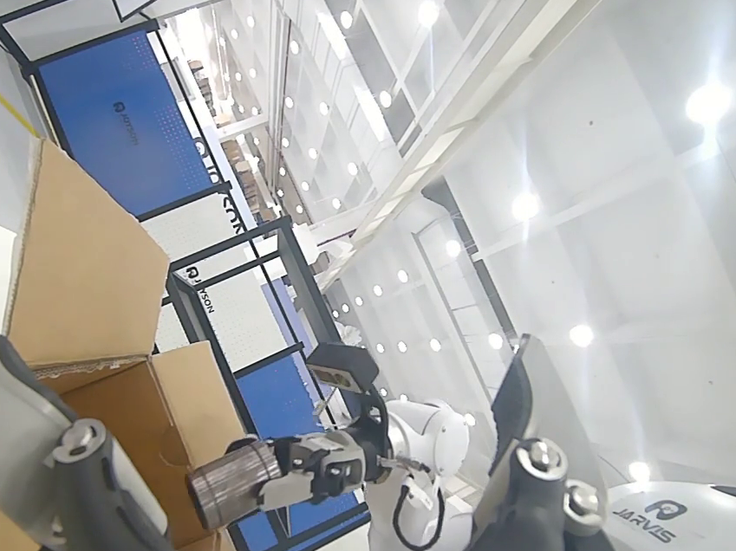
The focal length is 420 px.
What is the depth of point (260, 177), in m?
6.307
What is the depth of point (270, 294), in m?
3.312
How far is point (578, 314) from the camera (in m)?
5.016
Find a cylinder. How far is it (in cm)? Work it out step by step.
Position in the image: (226, 487)
Opposite edges: (195, 505), (277, 462)
Span in pixels = sqrt((277 - 195)**2 + (505 - 462)**2) = 93 px
Actual span ~ 7.2 cm
Depth = focal length * actual span / span in pixels = 420 * 7.2 / 93 = 32.5 cm
